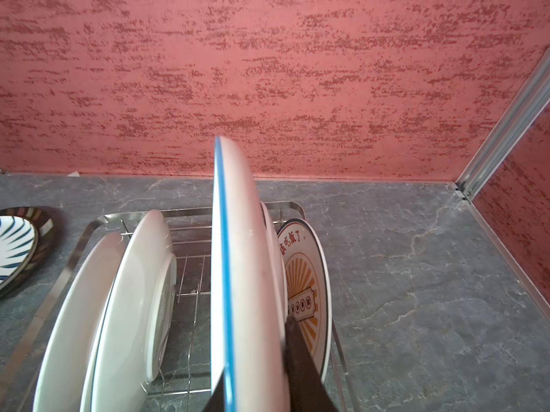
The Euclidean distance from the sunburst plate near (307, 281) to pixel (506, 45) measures 49.3 cm.
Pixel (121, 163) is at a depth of 55.9 cm.
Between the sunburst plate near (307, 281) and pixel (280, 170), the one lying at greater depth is pixel (280, 170).
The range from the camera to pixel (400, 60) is 39.6 cm.
